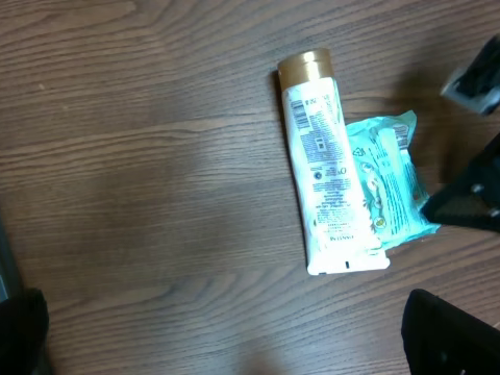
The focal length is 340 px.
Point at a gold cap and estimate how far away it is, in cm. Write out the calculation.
Location: (306, 67)
Endpoints: (279, 76), (330, 60)
Size in the image = √((330 - 279)² + (76 - 60)²) = 53 px
True size ≈ 4.6 cm
Distance from the camera = focal length · true size / size in the image = 340 · 4.6 / 53 = 29.5 cm
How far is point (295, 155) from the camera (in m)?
0.323
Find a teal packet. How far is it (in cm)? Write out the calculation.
Location: (380, 134)
Endpoints: (379, 117), (410, 240)
Size in the image = √((410 - 379)² + (240 - 117)²) = 127 px
True size ≈ 12.3 cm
Distance from the camera = focal length · true size / size in the image = 340 · 12.3 / 127 = 32.9 cm
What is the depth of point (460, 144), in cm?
34.6
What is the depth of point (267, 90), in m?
0.337
